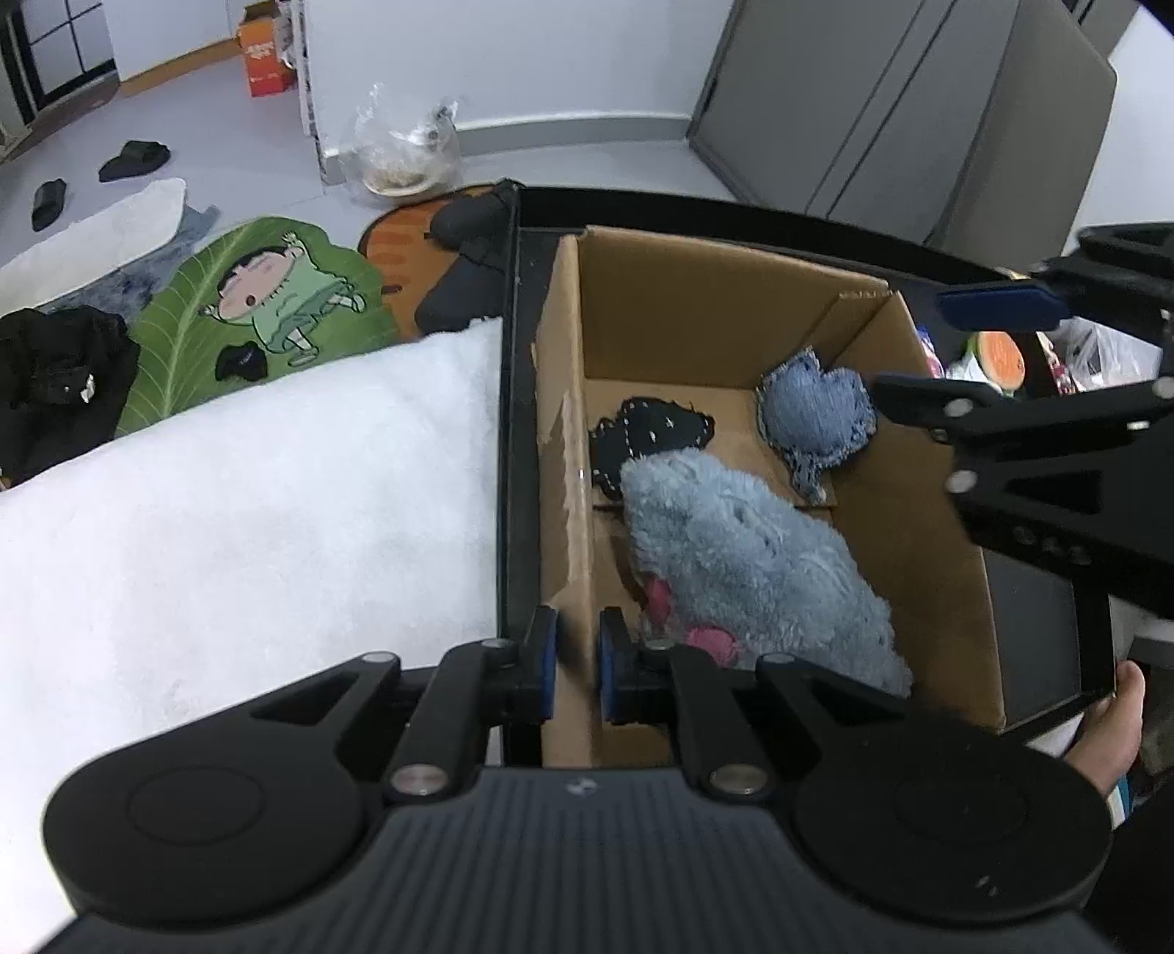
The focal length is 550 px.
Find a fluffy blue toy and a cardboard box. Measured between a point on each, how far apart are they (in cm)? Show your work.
Fluffy blue toy: pixel (752, 568), depth ≈ 16.4 cm
Cardboard box: pixel (662, 316), depth ≈ 23.1 cm
Offset across the image ≈ 10.2 cm
Depth offset = 23.1 - 16.4 = 6.7 cm
Total distance = √(offset across the image² + depth offset²) = √(10.2² + 6.7²) = 12.2 cm
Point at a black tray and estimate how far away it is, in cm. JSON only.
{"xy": [1029, 624], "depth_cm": 26.4}
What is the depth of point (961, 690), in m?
0.162
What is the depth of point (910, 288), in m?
0.350
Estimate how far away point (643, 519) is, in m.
0.191
